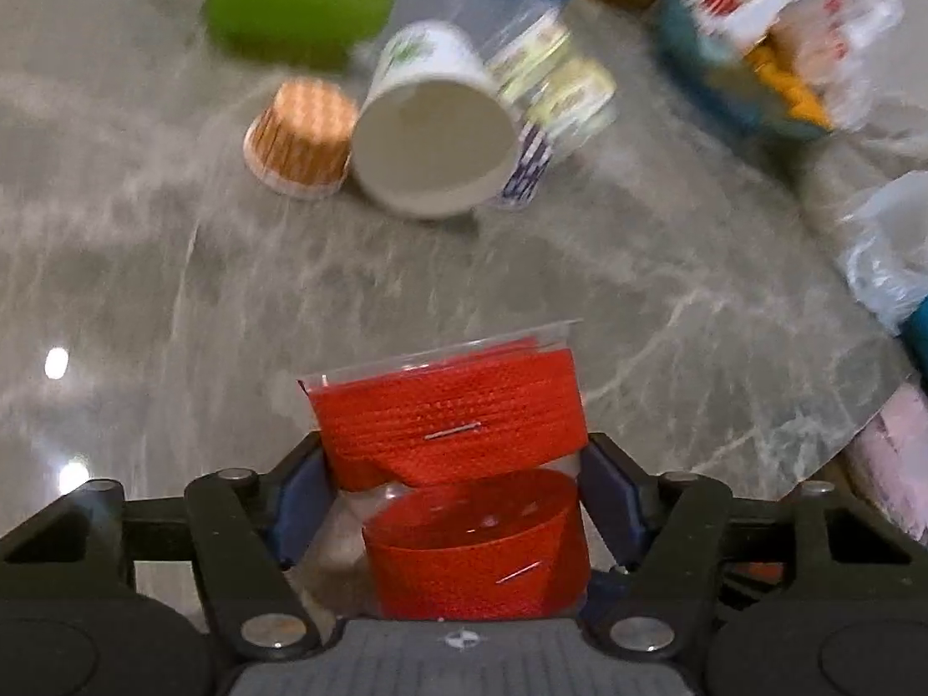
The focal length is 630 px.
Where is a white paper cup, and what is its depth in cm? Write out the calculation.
Position in the image: (435, 149)
Edge pixels: (351, 166), (496, 86)
Apparent span = √((496 - 351)² + (166 - 86)²) = 166 px
Real span ≈ 6.6 cm
Distance = focal length × real span / apparent span = 630 × 6.6 / 166 = 25.0 cm
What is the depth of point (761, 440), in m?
0.314
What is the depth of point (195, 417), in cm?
17.5
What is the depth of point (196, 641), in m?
0.054
